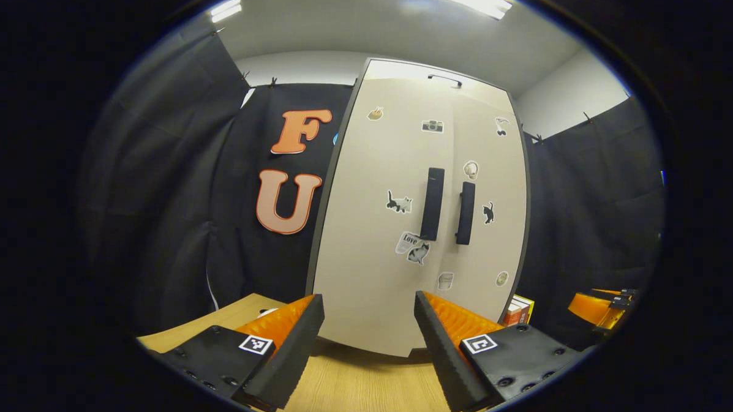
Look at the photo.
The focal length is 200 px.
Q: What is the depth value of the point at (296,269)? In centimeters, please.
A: It's roughly 87.1 centimeters from the lens.
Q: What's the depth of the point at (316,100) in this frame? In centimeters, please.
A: Estimated at 95.7 centimeters.
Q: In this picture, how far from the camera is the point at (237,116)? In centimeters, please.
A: Depth: 87.3 centimeters.
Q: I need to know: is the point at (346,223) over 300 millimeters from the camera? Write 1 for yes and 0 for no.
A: 1
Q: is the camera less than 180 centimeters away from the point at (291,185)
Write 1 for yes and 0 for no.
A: 1
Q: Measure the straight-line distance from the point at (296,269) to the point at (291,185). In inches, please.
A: ~18.4 inches
